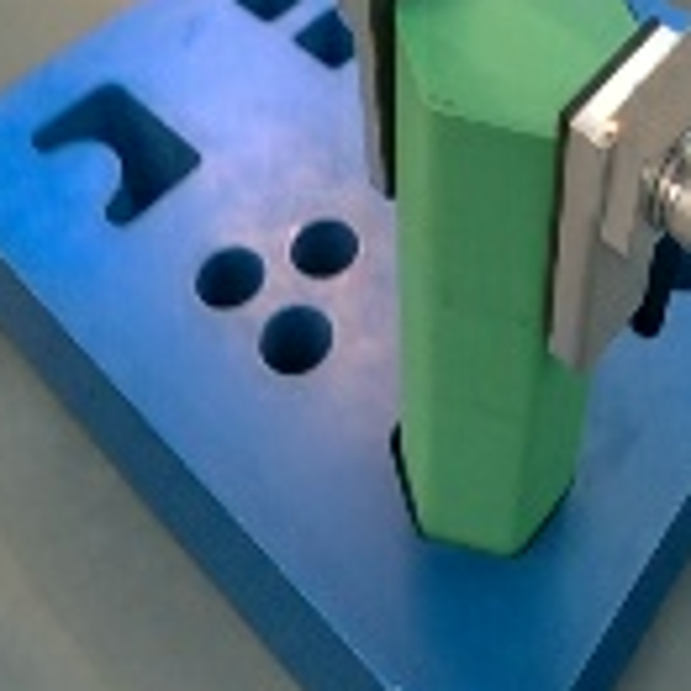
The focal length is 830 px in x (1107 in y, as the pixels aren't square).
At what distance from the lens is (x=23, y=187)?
0.268m

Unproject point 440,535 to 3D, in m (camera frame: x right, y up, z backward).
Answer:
(0.021, -0.031, -0.180)

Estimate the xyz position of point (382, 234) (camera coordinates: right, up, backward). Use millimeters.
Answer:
(11, 24, -243)

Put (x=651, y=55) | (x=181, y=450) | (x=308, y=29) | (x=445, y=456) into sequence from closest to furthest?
(x=651, y=55) → (x=445, y=456) → (x=181, y=450) → (x=308, y=29)

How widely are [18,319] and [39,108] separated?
5.5cm

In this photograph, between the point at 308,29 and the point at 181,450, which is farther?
the point at 308,29

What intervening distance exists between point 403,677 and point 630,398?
7.6 centimetres

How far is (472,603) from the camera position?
0.176 m

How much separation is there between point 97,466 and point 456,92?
18.3 cm

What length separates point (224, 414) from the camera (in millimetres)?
214

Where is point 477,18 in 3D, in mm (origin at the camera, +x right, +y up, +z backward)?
(22, 40, -133)

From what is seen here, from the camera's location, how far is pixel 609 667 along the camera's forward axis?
190 mm

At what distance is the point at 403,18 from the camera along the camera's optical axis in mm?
135

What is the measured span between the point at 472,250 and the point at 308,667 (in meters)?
0.107

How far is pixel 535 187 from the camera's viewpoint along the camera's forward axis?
0.123 meters

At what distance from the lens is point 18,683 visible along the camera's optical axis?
235 millimetres

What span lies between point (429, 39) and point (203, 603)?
0.153m

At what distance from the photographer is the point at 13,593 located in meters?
0.250

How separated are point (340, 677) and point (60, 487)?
0.117 meters

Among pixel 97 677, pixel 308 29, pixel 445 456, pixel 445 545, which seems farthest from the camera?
pixel 308 29

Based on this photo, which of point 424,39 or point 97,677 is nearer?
point 424,39

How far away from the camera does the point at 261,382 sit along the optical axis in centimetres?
21.7

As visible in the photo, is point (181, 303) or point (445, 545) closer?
point (445, 545)
